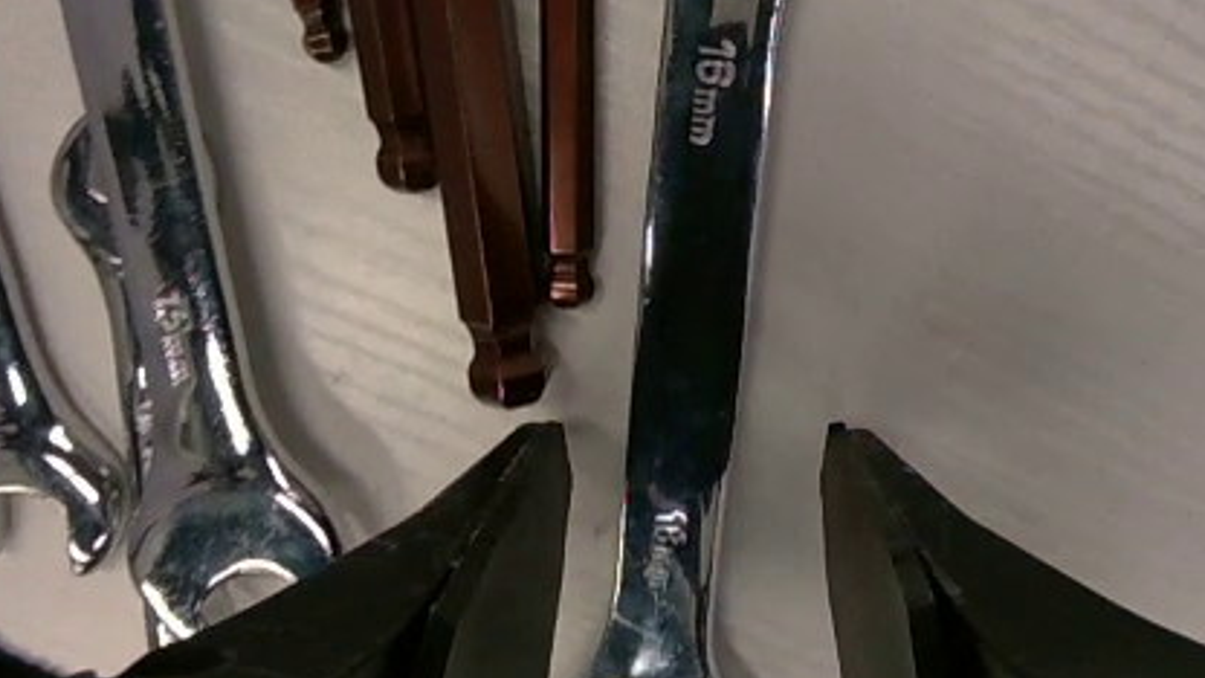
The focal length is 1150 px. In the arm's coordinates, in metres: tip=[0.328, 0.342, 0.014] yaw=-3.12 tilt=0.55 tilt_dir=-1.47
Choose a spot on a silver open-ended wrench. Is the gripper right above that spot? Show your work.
Silver open-ended wrench: at (702, 181)
Going straight down, the gripper lands at: (691, 448)
Offset right in the image: about 0.002 m
Offset up in the image: about 0.036 m
Image right, in the arm's axes = (cos(yaw), sin(yaw)) = (cos(-3.12), sin(-3.12)) = (-1.000, -0.022)
Image up, in the arm's axes = (-sin(yaw), cos(yaw)) = (0.022, -1.000)
Move = offset right * image right + offset up * image up = 0.002 * (-1.000, -0.022) + 0.036 * (0.022, -1.000) = (-0.001, -0.036) m
New position = tip + move = (0.328, 0.342) + (-0.001, -0.036) = (0.327, 0.306) m
Length of the move = sqrt((-0.001)^2 + (-0.036)^2) = 0.036 m
Lined up (within 0.02 m)? 0.036 >= 0.02, so no
